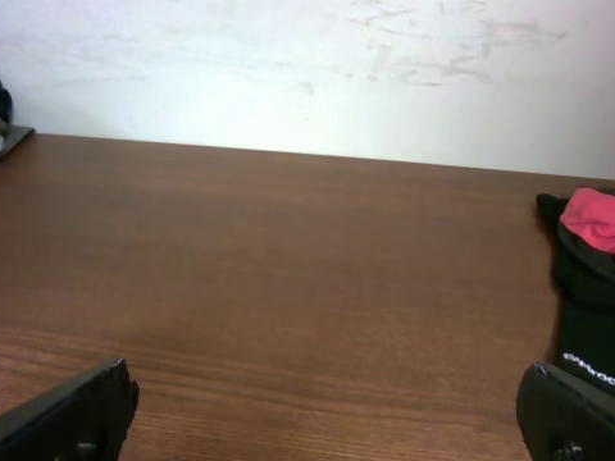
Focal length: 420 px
[request] how far behind the black garment at (611, 346), depth-wise, is the white wall at (304, 64)?
[reply] About 245 mm
[request] depth from camera for the spot at pixel (87, 395)
[reply] About 79 mm
[request] How far away from the viewer does the spot at pixel (83, 345) sit?
[reply] About 315 mm
